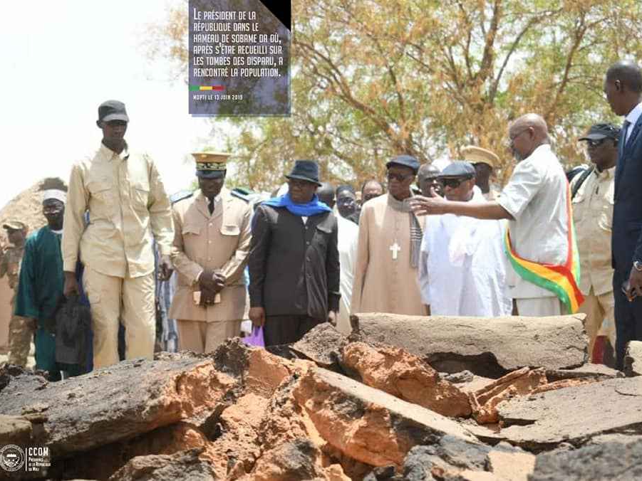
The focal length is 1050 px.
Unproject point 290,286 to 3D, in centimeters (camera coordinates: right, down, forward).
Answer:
(-22, 32, 740)

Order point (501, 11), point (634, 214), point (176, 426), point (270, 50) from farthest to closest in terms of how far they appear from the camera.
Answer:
1. point (501, 11)
2. point (270, 50)
3. point (634, 214)
4. point (176, 426)

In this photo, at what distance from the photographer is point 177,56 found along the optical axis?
17535mm

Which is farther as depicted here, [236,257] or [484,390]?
[236,257]

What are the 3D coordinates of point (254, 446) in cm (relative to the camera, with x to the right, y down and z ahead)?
(-26, 82, 418)

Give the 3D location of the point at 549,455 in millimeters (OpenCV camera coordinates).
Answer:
(699, 658, 3215)

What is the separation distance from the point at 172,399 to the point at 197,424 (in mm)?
215

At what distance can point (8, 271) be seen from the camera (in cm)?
1181

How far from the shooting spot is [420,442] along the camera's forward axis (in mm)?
3825

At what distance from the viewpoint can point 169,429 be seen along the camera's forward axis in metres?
4.11

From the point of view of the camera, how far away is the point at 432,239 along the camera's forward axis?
305 inches

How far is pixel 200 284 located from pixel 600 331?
295cm

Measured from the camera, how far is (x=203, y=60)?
10212 millimetres

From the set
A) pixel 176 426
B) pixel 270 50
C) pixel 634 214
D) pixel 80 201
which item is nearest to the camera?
pixel 176 426

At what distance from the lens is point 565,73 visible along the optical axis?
18.4 meters

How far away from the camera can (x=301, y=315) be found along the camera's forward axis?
7400 millimetres

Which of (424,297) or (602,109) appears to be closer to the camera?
(424,297)

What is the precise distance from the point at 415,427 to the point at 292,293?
357 cm

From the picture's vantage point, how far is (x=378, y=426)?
12.7 ft

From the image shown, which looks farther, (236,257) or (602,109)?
(602,109)

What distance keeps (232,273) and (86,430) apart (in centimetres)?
392

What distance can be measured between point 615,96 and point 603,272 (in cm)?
186

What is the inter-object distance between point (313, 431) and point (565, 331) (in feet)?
5.71
